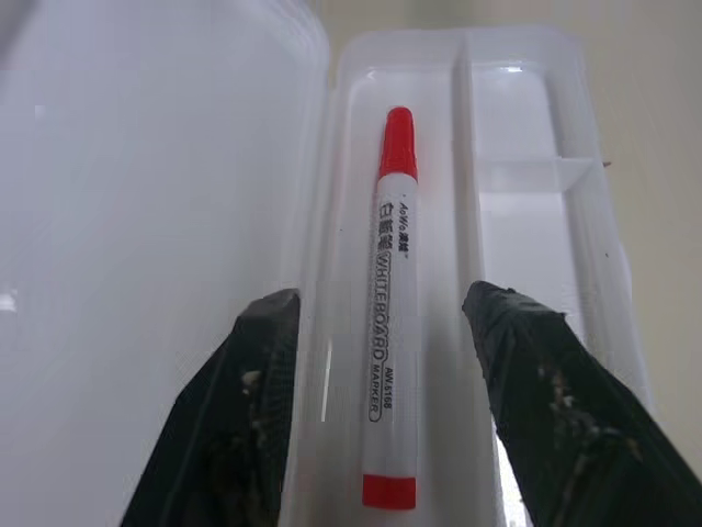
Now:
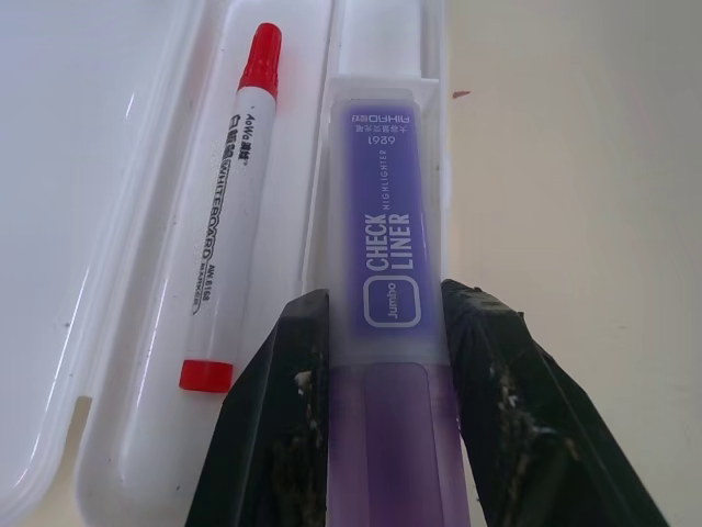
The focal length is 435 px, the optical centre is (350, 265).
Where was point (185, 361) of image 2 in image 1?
[367, 476]
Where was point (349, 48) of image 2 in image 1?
[481, 124]
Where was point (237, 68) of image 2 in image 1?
[372, 152]
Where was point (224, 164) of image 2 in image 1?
[382, 256]
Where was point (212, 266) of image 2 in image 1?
[389, 369]
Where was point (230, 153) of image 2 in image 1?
[388, 244]
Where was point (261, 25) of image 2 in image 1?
[393, 110]
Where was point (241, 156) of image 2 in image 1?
[401, 248]
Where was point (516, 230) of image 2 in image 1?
[697, 309]
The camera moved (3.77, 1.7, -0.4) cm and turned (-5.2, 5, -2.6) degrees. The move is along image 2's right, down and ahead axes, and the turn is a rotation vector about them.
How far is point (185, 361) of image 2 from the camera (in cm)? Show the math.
Same point in image 1: (367, 476)
Lens distortion: small
Corrected for the turn = (367, 476) rotated by (5.2, -5, 2.6) degrees = (321, 429)
Disparity in x = 321 - 185 = 136 px
Pixels from centre = 321 - 350 = -29 px
Depth = (focal length * move right - pixels from centre * move ahead) / disparity = (435 * 3.77 - (-29) * (-0.4)) / 136 = (1639.95 - 11.6) / 136 = 1628.35 / 136 = 12.0 cm
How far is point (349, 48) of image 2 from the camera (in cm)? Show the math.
Same point in image 1: (481, 124)
Lens distortion: small
Corrected for the turn = (481, 124) rotated by (5.2, -5, 2.6) degrees = (451, 88)
Disparity in x = 451 - 349 = 102 px
Pixels from centre = 451 - 350 = 101 px
Depth = (focal length * move right - pixels from centre * move ahead) / disparity = (435 * 3.77 - 101 * (-0.4)) / 102 = (1639.95 - (-40.4)) / 102 = 1680.35 / 102 = 16.5 cm
